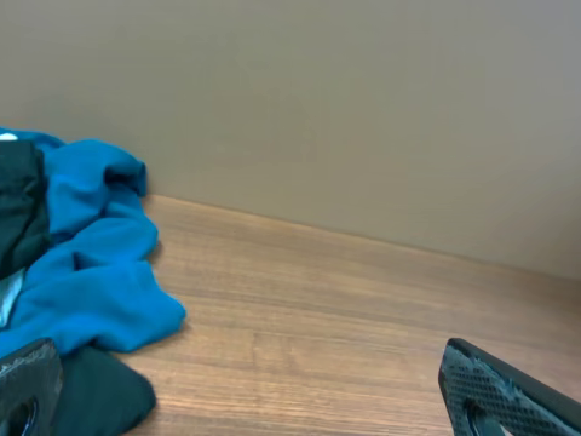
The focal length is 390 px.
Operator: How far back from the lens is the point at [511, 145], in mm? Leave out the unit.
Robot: 655
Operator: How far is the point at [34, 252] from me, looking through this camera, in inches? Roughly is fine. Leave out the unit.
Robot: 13
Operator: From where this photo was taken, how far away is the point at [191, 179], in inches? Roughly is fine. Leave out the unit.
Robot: 24
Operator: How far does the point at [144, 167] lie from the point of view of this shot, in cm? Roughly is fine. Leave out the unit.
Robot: 57
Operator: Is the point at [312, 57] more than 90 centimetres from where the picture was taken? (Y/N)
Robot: N.
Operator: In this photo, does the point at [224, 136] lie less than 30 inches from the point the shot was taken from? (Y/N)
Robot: Y.
